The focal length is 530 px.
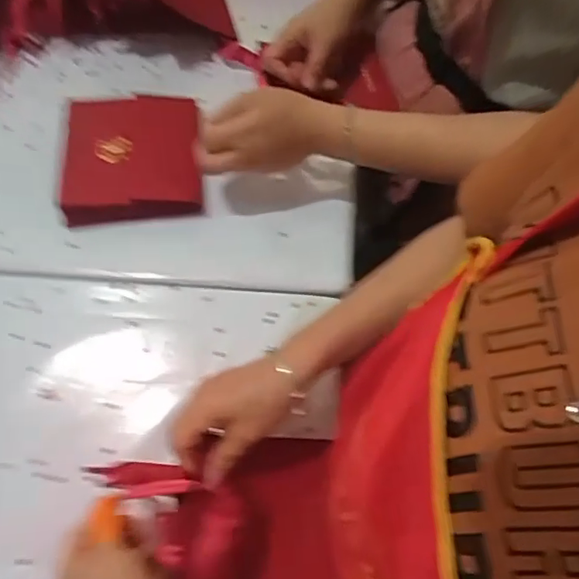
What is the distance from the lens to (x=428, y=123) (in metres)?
0.475

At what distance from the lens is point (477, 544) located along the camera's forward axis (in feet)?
0.637

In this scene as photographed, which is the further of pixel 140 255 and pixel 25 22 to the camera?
pixel 25 22

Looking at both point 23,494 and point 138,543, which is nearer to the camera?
point 138,543

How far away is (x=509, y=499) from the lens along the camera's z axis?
189 millimetres

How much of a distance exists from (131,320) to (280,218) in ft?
0.604

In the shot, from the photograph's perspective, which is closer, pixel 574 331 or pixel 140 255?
pixel 574 331

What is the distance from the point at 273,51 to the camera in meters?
0.566

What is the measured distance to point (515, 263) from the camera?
230mm

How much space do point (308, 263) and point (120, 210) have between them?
0.197 m

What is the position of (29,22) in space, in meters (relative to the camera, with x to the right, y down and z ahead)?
(-0.304, -0.313, 0.619)

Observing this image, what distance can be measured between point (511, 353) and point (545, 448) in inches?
1.51

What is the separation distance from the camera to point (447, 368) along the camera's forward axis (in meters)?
0.232

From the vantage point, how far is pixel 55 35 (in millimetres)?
630

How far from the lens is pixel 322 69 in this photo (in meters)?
0.590

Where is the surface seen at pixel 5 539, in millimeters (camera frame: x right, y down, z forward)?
(-241, 212, 448)

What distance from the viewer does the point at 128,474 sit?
45.6 cm

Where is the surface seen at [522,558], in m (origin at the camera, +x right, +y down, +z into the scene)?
(0.079, 0.091, 0.178)

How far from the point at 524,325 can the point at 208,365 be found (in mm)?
343

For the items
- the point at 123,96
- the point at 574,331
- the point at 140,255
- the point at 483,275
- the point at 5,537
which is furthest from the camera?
the point at 123,96

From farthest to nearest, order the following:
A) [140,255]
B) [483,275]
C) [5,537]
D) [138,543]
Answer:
[140,255] > [5,537] > [138,543] > [483,275]

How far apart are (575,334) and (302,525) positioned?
33.4 cm

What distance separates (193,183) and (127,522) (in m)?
0.313
